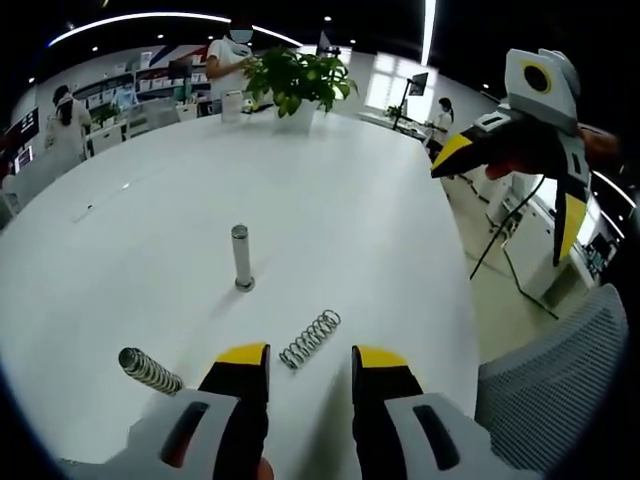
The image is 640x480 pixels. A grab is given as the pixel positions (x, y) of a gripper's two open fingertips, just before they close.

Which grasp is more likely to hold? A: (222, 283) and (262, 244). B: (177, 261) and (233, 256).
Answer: A

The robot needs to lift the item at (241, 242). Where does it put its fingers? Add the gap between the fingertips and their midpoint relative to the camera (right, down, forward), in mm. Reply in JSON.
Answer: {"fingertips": [[216, 265], [268, 257]], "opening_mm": 41, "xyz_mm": [-55, 9, 153]}

